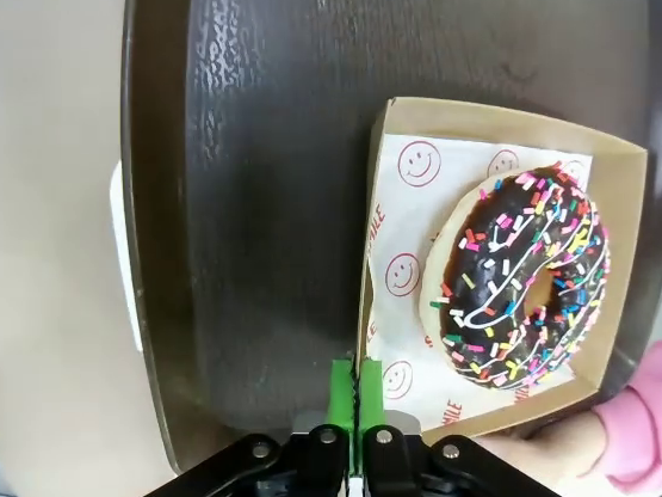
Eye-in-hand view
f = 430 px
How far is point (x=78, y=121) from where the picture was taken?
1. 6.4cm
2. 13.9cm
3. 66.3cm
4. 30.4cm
4
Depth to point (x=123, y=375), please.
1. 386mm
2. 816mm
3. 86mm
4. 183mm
1
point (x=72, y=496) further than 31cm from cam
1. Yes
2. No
1
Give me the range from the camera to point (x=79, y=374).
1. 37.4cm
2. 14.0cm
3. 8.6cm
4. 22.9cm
1
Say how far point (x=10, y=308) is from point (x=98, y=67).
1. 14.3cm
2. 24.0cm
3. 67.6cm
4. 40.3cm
2
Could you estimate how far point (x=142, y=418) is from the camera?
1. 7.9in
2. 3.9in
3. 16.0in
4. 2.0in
3
